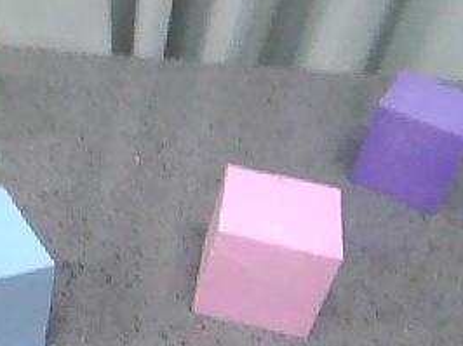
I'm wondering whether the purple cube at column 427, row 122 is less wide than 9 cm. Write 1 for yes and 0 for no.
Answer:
1
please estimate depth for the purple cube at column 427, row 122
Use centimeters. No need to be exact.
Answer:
Around 52 cm
